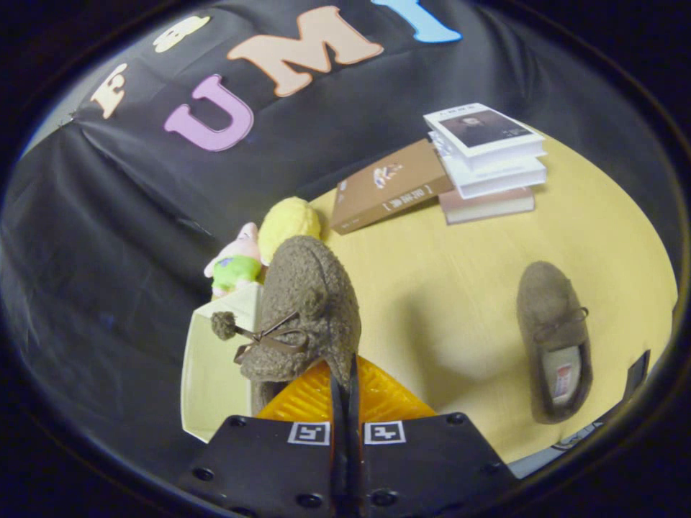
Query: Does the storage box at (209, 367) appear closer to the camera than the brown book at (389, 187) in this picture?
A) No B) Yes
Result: B
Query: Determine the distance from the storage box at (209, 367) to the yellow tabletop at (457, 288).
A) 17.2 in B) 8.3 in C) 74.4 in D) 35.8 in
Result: A
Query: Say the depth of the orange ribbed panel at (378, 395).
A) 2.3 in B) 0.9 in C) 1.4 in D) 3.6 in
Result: D
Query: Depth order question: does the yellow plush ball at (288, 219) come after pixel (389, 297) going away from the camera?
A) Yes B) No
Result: A
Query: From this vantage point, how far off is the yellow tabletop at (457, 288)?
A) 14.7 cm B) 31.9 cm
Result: B
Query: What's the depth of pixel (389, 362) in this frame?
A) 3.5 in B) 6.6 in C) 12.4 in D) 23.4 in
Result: C
